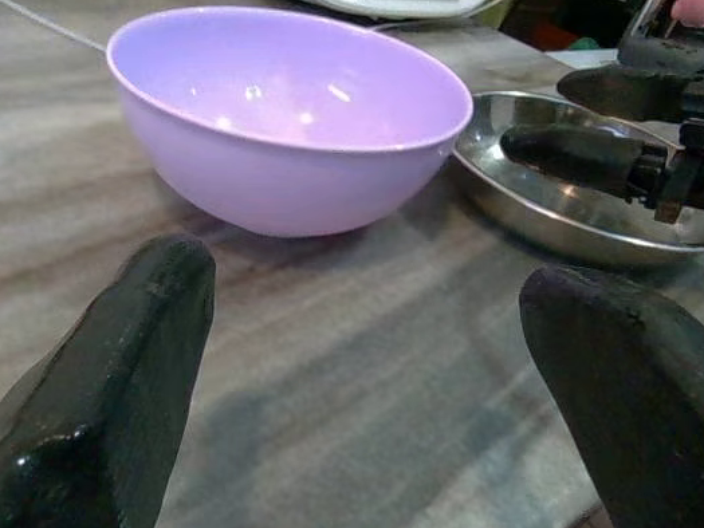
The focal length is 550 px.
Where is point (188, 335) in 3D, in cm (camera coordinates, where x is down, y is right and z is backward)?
(1.1, -2.6, -8.6)

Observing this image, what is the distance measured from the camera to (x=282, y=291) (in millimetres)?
206

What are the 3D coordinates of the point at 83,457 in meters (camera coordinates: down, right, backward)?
(0.020, -0.027, -0.056)

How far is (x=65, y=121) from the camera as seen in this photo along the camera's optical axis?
10.75 inches

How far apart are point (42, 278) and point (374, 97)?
0.168m

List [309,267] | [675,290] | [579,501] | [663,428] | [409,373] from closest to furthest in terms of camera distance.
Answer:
[663,428]
[579,501]
[409,373]
[309,267]
[675,290]

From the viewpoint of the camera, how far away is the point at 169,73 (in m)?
0.233

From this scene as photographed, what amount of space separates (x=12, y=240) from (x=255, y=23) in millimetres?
148

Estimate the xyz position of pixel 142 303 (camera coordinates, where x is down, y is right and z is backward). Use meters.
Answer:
(0.005, -0.027, -0.071)

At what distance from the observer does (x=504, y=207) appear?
0.256 meters

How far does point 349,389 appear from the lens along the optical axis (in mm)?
178

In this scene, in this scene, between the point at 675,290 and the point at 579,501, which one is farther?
the point at 675,290

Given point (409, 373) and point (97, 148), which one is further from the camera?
point (97, 148)

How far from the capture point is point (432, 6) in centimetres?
52.6

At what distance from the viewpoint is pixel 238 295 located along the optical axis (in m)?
0.201

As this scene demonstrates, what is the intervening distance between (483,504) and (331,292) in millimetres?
90

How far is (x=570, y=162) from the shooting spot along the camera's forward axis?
26.9cm

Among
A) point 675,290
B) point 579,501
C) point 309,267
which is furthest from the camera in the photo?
point 675,290

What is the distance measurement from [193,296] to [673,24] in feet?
2.716

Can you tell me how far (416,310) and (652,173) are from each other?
131mm

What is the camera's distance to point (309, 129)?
0.891 feet

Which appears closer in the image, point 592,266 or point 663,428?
point 663,428

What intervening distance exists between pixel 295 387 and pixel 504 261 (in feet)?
0.395
